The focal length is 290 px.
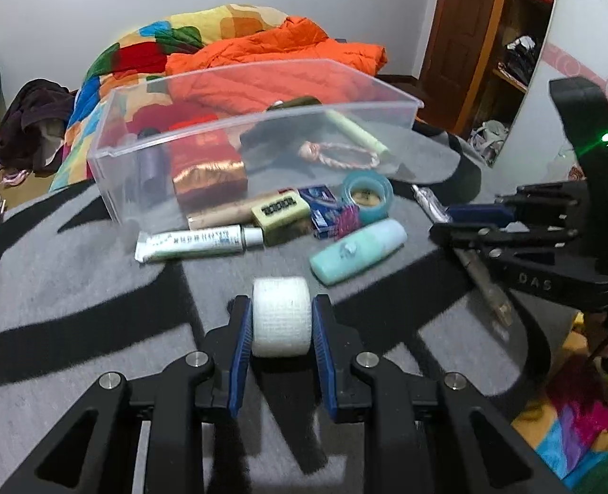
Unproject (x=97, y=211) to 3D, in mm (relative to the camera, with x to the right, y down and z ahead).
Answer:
(-163, -27, 188)

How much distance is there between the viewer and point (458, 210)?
0.206 metres

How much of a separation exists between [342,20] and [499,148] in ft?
4.317

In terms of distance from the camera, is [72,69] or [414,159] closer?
[414,159]

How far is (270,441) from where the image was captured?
111 millimetres

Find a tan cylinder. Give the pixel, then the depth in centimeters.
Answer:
[222,217], 19.1 centimeters

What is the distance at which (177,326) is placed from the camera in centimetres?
14.6

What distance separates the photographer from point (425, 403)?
6.6 cm

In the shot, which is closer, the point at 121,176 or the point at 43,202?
the point at 121,176

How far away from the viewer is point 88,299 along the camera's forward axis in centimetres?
14.5

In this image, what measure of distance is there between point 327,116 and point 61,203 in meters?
0.245

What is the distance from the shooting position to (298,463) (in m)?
0.104

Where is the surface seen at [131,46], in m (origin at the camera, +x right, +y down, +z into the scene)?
(-0.465, -0.546, 0.550)

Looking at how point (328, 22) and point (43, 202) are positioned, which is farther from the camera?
point (328, 22)

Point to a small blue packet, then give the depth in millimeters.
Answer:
(322, 202), 216 millimeters

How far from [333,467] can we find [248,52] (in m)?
0.664

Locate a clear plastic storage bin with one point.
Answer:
(398, 112)

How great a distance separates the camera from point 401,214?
22.4 cm

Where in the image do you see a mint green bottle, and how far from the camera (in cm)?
[358, 250], 17.7 cm

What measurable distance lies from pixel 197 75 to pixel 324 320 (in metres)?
0.276

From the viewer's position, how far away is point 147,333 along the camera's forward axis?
140 mm
